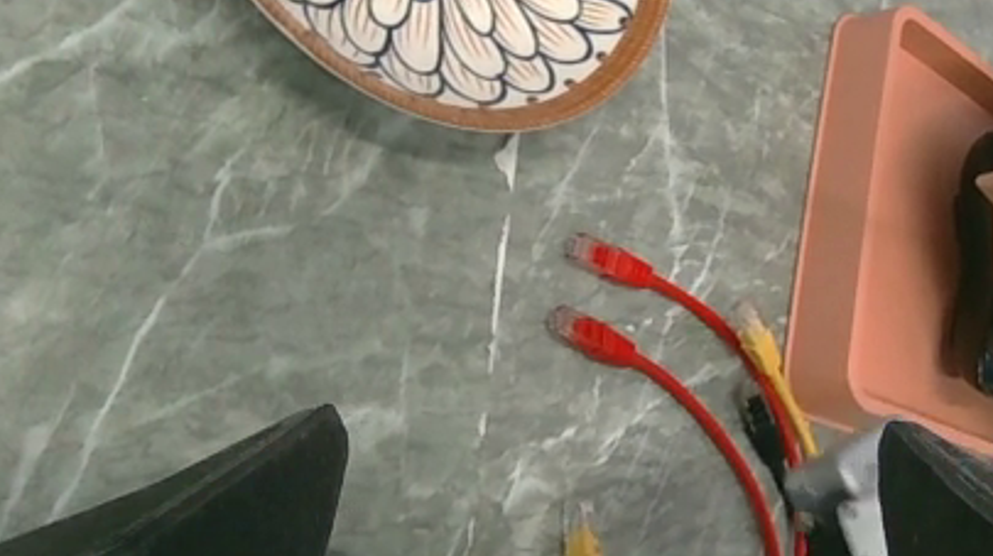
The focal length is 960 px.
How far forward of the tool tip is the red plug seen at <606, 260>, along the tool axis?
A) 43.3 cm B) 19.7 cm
B
